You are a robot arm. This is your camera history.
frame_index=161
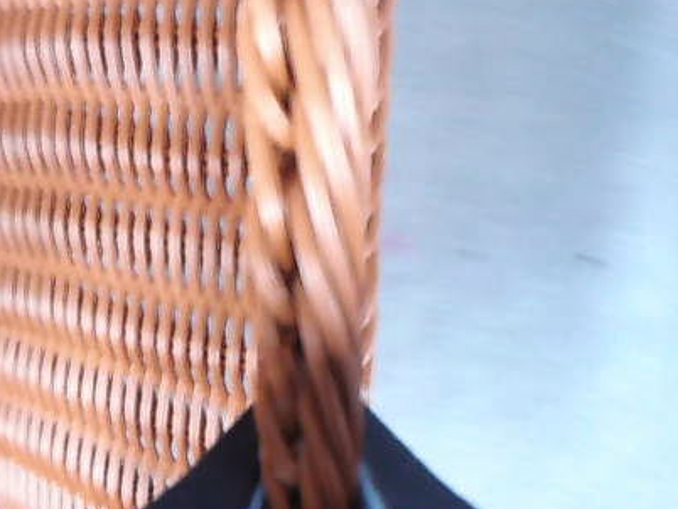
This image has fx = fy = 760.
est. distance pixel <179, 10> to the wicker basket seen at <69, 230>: 2.8 inches.
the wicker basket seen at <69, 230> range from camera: 8.2 inches.
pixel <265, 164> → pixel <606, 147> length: 11.9 inches.
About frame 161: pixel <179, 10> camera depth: 6.9 inches.
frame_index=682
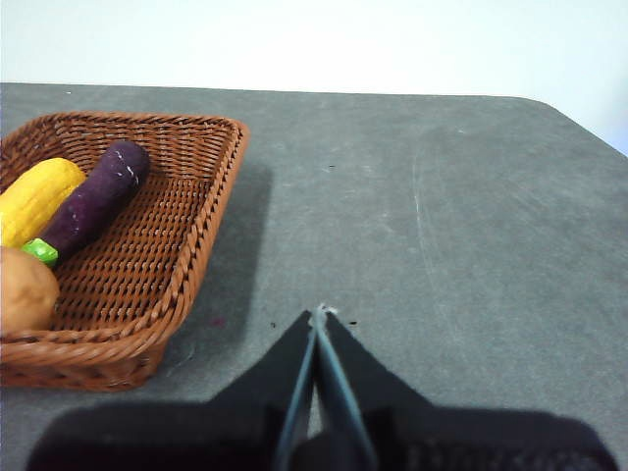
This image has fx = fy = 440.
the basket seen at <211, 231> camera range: 10.8 inches.
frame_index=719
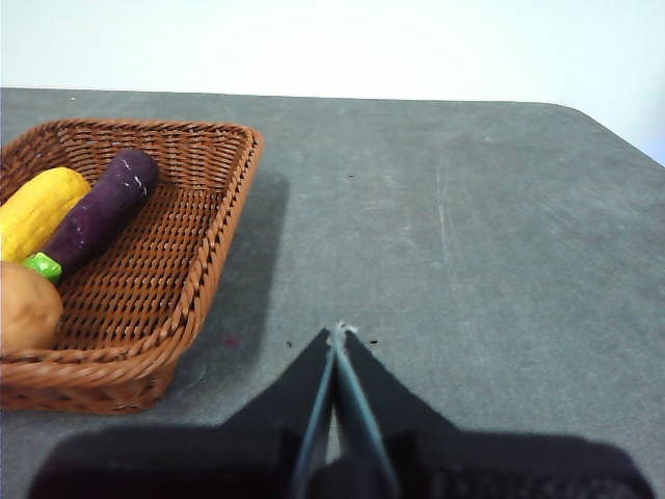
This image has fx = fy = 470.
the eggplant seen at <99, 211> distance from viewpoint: 12.5 inches.
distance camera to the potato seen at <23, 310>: 8.8 inches.
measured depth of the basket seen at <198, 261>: 10.2 inches.
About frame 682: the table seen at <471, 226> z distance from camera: 15.8 inches.
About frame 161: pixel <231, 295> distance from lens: 6.9 inches.
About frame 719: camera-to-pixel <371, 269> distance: 14.1 inches.
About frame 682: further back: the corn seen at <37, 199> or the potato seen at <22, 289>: The corn.
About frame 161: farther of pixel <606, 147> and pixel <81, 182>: Pixel <606, 147>.
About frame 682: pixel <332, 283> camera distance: 12.9 inches.
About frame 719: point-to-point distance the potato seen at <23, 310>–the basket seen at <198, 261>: 3.3 inches.
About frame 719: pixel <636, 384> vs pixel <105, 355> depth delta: 3.4 inches.
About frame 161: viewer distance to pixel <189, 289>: 7.2 inches.
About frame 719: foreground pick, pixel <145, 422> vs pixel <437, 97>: Pixel <145, 422>.
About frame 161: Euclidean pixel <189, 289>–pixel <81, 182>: 1.9 inches.
